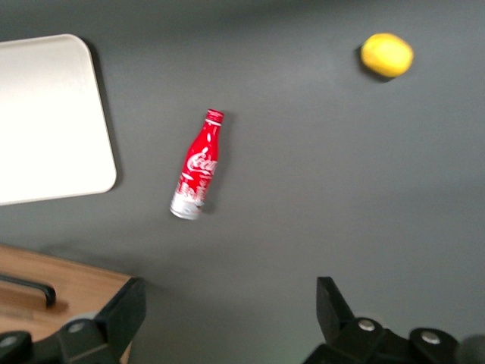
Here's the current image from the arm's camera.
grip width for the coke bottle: 51 mm.
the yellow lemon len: 82 mm.
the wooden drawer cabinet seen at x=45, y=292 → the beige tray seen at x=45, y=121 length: 285 mm.
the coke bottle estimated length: 190 mm.
